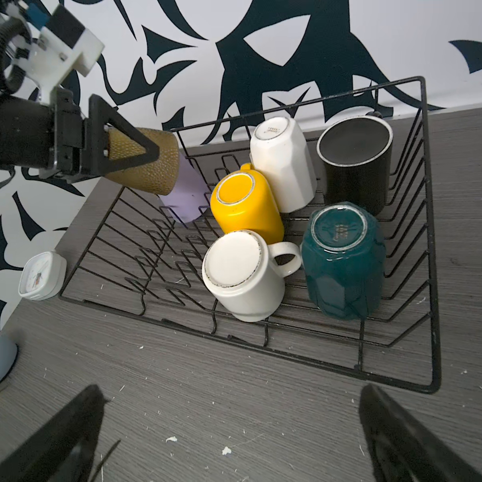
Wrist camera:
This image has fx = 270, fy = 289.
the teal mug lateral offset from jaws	9.6 cm to the right
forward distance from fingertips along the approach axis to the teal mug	13.9 cm
